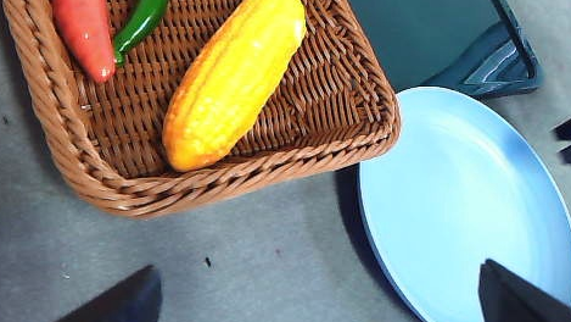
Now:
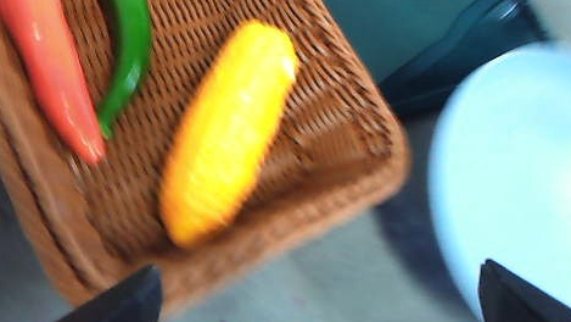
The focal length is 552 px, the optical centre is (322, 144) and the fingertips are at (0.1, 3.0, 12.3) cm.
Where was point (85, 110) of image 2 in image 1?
[102, 35]
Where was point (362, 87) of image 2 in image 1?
[365, 57]
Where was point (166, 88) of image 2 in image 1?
[177, 35]
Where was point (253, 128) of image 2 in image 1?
[261, 73]
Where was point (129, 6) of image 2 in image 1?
out of view
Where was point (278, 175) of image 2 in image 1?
[275, 133]
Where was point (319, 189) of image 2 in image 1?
[315, 143]
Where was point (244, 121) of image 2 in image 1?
[253, 64]
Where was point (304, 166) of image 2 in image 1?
[301, 130]
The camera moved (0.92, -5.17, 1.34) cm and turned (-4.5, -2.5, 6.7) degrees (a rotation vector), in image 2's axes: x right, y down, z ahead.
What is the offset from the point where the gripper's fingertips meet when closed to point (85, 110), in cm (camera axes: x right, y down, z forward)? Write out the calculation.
Same point in image 1: (102, 35)
Lens distortion: small
With the camera's turn undone = (102, 35) rotated by (4.5, 2.5, -6.7) degrees = (112, 17)
Disparity in y = 17 − 110 = -93 px
Pixels from centre = 17 − 144 = -127 px
Depth = (focal length × move down − pixels from centre × move ahead) ÷ disparity = (552 × (-5.17) − (-127) × 1.34) ÷ (-93) = (-2853.84 − (-170.18)) ÷ (-93) = -2683.66 ÷ (-93) = 28.9 cm
Right of the camera = (x − centre x) × depth ÷ focal length = (85 − 322) × 28.9 ÷ 552 = -12.4 cm
Down from the camera = (y − centre y) × depth ÷ focal length = (110 − 144) × 28.9 ÷ 552 = -1.8 cm
Offset = (right, down, depth) − fingertips = (-12.4, -1.8, 28.9) − (0.1, 3.0, 12.3) = (-12.5, -4.8, 16.6) cm
If I closed now, would that point be between the fingertips? no
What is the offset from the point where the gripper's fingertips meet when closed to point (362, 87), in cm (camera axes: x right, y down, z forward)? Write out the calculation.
Same point in image 1: (365, 57)
Lens distortion: small
With the camera's turn undone = (365, 57) rotated by (4.5, 2.5, -6.7) degrees = (377, 6)
Disparity in y = 6 − 87 = -81 px
Pixels from centre = 6 − 144 = -138 px
Depth = (focal length × move down − pixels from centre × move ahead) ÷ disparity = (552 × (-5.17) − (-138) × 1.34) ÷ (-81) = (-2853.84 − (-184.92)) ÷ (-81) = -2668.92 ÷ (-81) = 32.9 cm
Right of the camera = (x − centre x) × depth ÷ focal length = (362 − 322) × 32.9 ÷ 552 = 2.4 cm
Down from the camera = (y − centre y) × depth ÷ focal length = (87 − 144) × 32.9 ÷ 552 = -3.4 cm
Offset = (right, down, depth) − fingertips = (2.4, -3.4, 32.9) − (0.1, 3.0, 12.3) = (2.3, -6.4, 20.6) cm
If I closed now, would that point be between the fingertips? no
